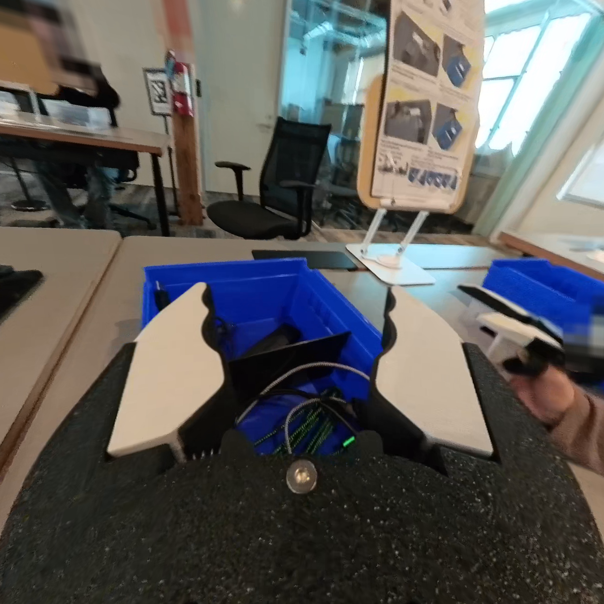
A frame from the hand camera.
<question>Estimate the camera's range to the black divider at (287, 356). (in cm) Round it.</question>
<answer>27 cm</answer>
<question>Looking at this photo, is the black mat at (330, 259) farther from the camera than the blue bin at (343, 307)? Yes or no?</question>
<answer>yes</answer>
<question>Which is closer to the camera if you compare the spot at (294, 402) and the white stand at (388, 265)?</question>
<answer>the spot at (294, 402)</answer>
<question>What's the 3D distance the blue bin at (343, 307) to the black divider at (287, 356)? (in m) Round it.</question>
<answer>0.09 m</answer>
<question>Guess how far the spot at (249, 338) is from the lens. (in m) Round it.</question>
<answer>0.37 m</answer>
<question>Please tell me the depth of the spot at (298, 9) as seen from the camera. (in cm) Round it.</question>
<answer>285 cm</answer>
